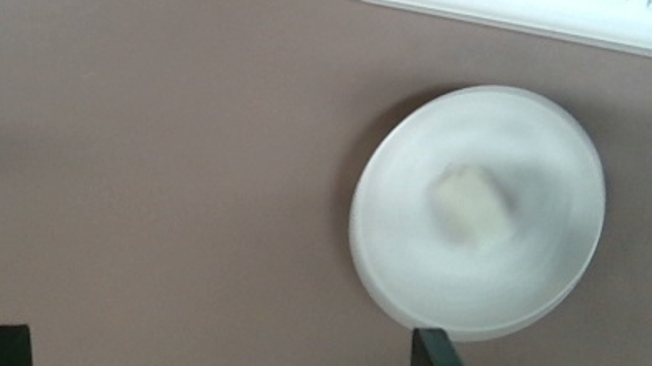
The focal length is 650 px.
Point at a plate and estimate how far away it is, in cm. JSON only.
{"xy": [409, 248], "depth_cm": 51.3}
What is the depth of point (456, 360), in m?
0.134
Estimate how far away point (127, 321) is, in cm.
51.5
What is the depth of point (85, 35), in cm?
47.4
